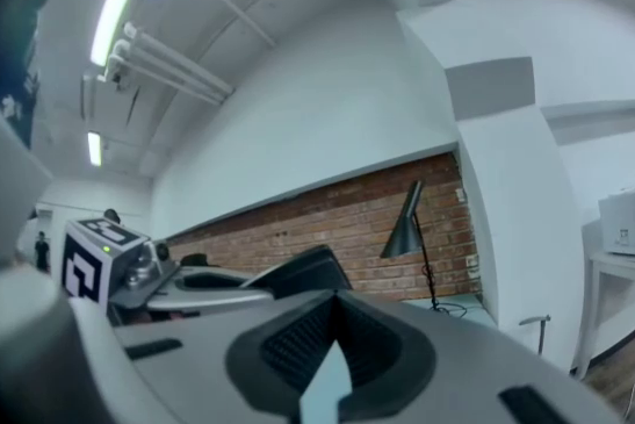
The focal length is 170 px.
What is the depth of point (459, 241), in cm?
68.2
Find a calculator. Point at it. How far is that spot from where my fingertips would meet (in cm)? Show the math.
Where the fingertips would meet: pixel (329, 288), depth: about 10.7 cm
Calculator: pixel (301, 271), depth: about 15.2 cm
Forward = object depth - fingertip depth = 15.2 - 10.7 = 4.5 cm
Right of the fingertips: about -2.9 cm
Down from the fingertips: about 0.6 cm
Straight-line distance = sqrt(forward^2 + right^2 + down^2) = sqrt(4.5^2 + (-2.9)^2 + 0.6^2) = 5.4 cm
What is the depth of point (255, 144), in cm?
110.5
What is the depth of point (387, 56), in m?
0.776
